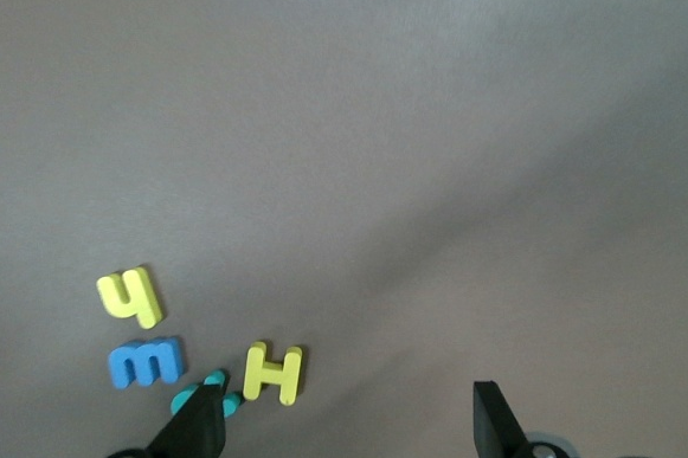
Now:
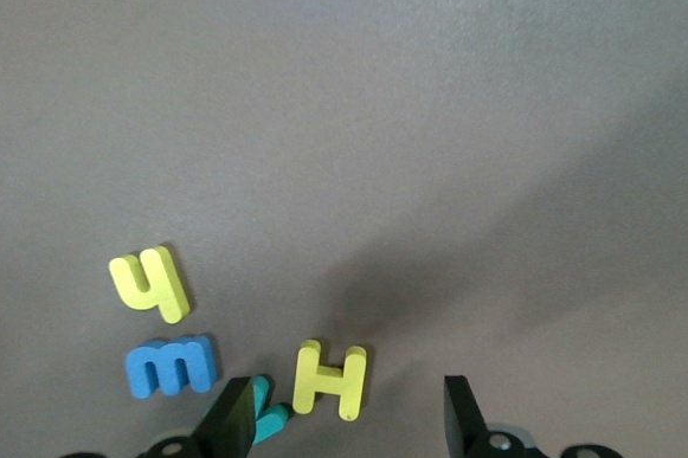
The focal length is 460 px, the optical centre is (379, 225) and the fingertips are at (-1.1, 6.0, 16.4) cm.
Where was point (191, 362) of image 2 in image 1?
[162, 359]
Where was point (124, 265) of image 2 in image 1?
[110, 282]
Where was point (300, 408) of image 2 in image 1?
[249, 396]
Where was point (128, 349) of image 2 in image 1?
[111, 349]
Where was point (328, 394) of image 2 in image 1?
[271, 384]
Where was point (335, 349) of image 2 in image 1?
[278, 348]
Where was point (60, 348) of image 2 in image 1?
[54, 349]
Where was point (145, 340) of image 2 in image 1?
[125, 341]
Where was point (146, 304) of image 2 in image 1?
[126, 313]
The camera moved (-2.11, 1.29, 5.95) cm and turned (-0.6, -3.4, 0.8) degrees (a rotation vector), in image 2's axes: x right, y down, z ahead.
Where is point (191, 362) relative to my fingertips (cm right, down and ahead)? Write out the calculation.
In image 1: (162, 359)
Lens distortion: small
Without the rotation = (162, 359) rotated by (0.6, 3.4, -0.8) degrees = (197, 353)
Disparity in y = 353 − 362 = -9 px, too small to triangulate
Depth ≈ 19.7 cm
Right of the camera = (x − centre x) × depth / focal length = (191 − 379) × 19.7 / 460 = -8.1 cm
Down from the camera = (y − centre y) × depth / focal length = (362 − 225) × 19.7 / 460 = 5.9 cm
From the fingertips = (right, down, depth) − fingertips = (-8.1, 5.9, 19.7) − (-1.1, 6.0, 16.4) = (-7.0, -0.1, 3.3) cm
If I closed now, would that point be between the fingertips? no
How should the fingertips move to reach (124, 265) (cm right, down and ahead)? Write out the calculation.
In image 1: (110, 282)
Lens distortion: small
Without the rotation = (110, 282) rotated by (0.6, 3.4, -0.8) degrees = (146, 279)
Disparity in x = 146 − 124 = 22 px
Pixels from centre = 146 − 379 = -233 px
Depth = (focal length × move right − pixels from centre × move ahead) / disparity = (460 × (-2.11) − (-233) × 5.95) / 22 = (-970.6 − (-1386.35)) / 22 = 415.75 / 22 = 18.9 cm
Right of the camera = (x − centre x) × depth / focal length = (124 − 379) × 18.9 / 460 = -10.5 cm
Down from the camera = (y − centre y) × depth / focal length = (265 − 225) × 18.9 / 460 = 1.6 cm
From the fingertips = (right, down, depth) − fingertips = (-10.5, 1.6, 18.9) − (-1.1, 6.0, 16.4) = (-9.4, -4.4, 2.5) cm
If I closed now, would that point be between the fingertips? no
